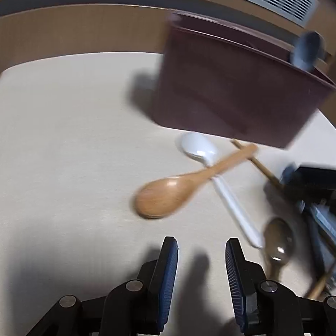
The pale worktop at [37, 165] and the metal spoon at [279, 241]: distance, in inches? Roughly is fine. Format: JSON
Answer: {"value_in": 8}
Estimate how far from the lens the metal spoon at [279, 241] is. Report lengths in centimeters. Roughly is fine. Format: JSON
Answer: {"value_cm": 16}
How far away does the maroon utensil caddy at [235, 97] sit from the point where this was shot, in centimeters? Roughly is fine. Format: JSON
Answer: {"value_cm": 20}
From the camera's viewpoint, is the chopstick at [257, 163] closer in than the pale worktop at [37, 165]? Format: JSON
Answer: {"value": false}
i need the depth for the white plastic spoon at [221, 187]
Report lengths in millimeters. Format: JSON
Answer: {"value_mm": 190}
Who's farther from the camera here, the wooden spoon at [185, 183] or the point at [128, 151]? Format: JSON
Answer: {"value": "point at [128, 151]"}
